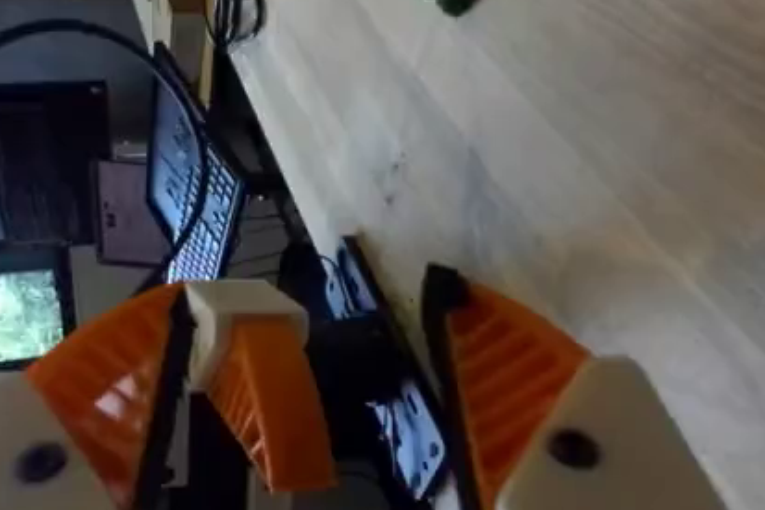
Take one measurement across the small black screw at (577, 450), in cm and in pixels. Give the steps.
Real size ~ 1.0 cm
Edge pixels: (553, 438), (599, 461)
Apparent size = sqrt((599 - 553)**2 + (461 - 438)**2) = 51 px
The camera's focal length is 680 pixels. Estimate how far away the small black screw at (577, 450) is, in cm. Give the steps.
Depth = focal length * real size / apparent size = 680 * 1.0 / 51 = 13.3 cm
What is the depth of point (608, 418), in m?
0.153
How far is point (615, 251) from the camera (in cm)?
29.2
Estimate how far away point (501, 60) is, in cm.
35.6
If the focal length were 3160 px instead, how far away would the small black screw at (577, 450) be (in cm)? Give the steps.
Depth = focal length * real size / apparent size = 3160 * 1.0 / 51 = 62.0 cm
